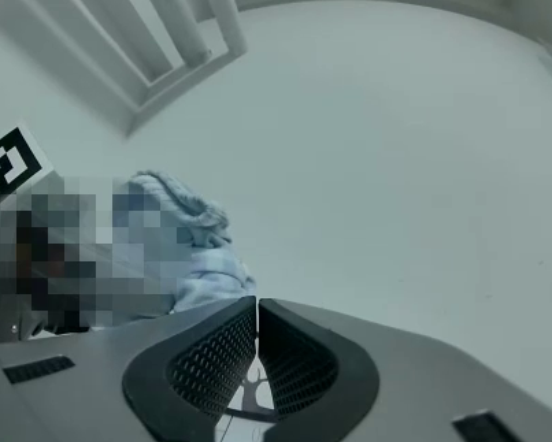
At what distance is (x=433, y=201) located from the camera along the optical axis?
1.654ft

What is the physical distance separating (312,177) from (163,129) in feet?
2.041

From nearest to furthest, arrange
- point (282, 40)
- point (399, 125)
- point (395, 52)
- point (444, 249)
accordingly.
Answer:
point (444, 249), point (399, 125), point (395, 52), point (282, 40)

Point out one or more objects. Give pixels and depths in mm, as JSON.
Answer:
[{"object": "cloth", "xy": [181, 242], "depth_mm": 135}]

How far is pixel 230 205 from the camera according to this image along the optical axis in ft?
1.921

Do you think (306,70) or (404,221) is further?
(306,70)

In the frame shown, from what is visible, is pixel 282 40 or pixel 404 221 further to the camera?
pixel 282 40

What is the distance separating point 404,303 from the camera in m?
0.461

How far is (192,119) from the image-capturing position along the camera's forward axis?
2.277 feet

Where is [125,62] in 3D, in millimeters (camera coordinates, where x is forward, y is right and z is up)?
(638, -687, 716)

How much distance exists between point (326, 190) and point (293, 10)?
1.097 metres

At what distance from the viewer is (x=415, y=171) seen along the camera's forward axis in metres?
0.528

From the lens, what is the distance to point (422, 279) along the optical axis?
1.533ft

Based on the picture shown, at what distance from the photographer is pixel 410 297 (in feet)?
1.516

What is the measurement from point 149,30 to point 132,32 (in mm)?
88

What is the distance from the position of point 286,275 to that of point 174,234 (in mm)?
418

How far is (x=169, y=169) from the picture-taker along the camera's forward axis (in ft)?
2.146

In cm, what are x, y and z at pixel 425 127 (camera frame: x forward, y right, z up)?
(55.3, 48.7, 28.3)
